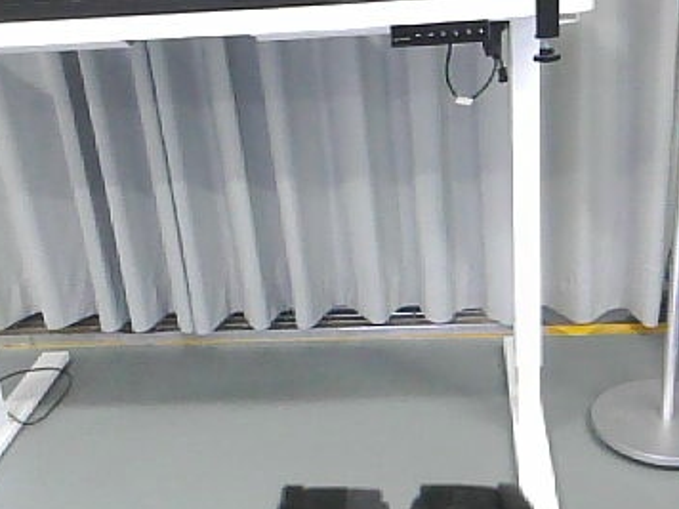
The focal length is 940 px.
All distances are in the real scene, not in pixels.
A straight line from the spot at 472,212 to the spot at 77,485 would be 1.01 m long.
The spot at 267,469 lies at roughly 1.73 m from the camera.
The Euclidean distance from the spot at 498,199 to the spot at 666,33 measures 0.48 m.
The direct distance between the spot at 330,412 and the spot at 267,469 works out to 0.22 m.
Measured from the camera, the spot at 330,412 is 1.91 m away.
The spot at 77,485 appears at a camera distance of 1.75 m.
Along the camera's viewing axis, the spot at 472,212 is 2.13 m out.
